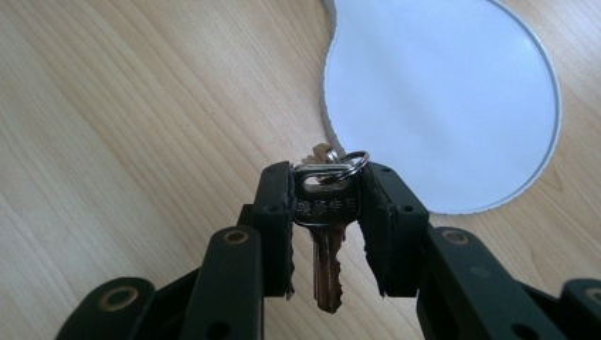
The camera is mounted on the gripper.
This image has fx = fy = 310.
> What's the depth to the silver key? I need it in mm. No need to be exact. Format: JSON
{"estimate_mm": 100}
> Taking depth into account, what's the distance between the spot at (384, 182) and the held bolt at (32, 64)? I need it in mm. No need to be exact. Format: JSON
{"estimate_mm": null}
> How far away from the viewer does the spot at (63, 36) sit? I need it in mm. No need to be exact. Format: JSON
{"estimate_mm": 210}
